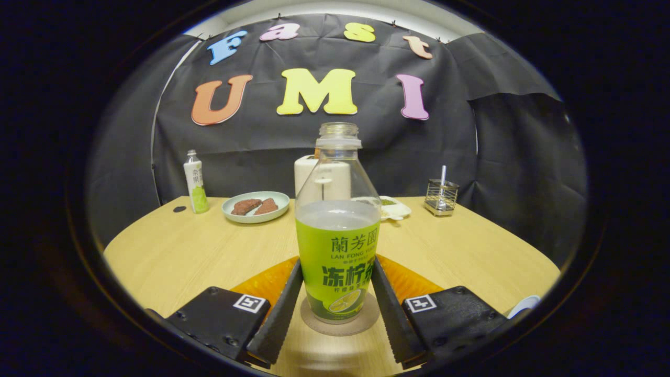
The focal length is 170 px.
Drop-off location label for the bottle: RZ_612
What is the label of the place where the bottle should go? RZ_612
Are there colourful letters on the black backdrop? Yes, there are.
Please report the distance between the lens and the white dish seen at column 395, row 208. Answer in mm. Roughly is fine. 435 mm
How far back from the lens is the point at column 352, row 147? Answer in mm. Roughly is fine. 102 mm
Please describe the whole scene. Seen through a round fisheye view, a light wooden table holds a clear bottle with a green label between the two jaws of a gripper. Further back are another bottle, a plate with brown food on it, a whitish boxy object and a small dark holder. Behind the table hangs a black curtain with large colourful letters spelling "Fast UMI".
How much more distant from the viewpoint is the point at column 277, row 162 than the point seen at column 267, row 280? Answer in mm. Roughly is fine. 508 mm
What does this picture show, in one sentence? A gripper is around a clear bottle with a green label on a light wooden table, with colourful letters on a black curtain behind it.
